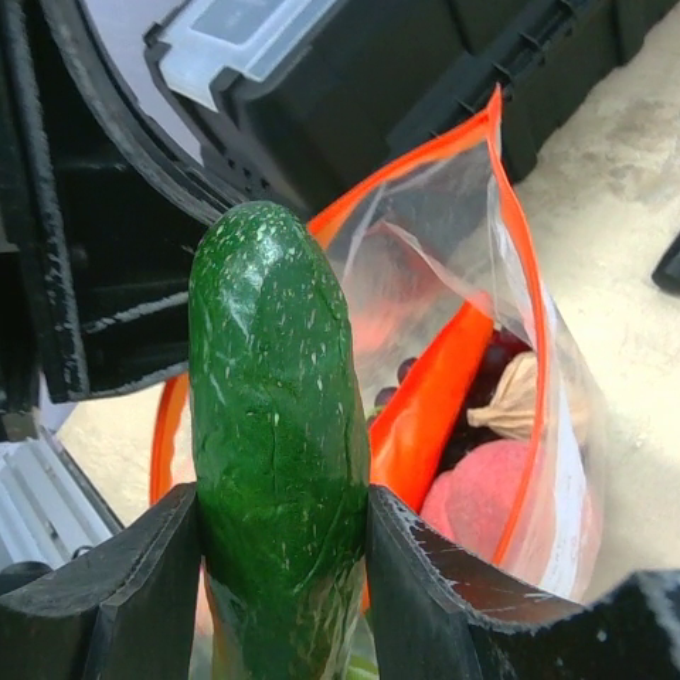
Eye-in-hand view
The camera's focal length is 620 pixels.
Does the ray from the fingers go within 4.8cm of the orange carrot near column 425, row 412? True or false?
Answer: false
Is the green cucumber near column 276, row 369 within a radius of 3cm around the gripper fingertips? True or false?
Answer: false
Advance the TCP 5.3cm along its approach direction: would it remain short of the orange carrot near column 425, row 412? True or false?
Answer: true
